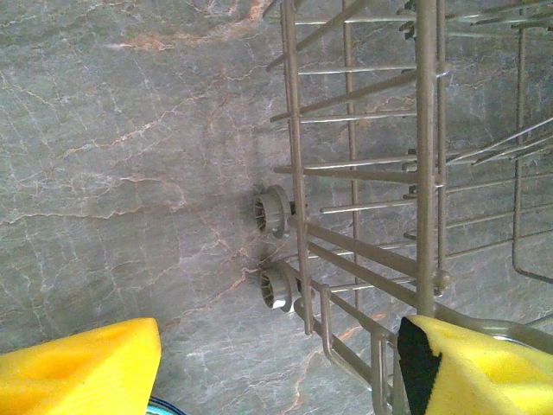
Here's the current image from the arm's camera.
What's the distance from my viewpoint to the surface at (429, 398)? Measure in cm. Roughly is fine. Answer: Its depth is about 8 cm.
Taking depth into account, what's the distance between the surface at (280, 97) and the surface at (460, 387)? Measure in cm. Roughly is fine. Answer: I get 21 cm.
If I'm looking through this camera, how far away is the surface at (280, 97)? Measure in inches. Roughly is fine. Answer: The depth is 9 in.
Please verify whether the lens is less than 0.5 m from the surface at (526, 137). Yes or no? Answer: Yes
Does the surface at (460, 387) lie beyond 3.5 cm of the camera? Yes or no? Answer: Yes
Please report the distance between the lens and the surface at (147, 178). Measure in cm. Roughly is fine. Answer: Approximately 22 cm.
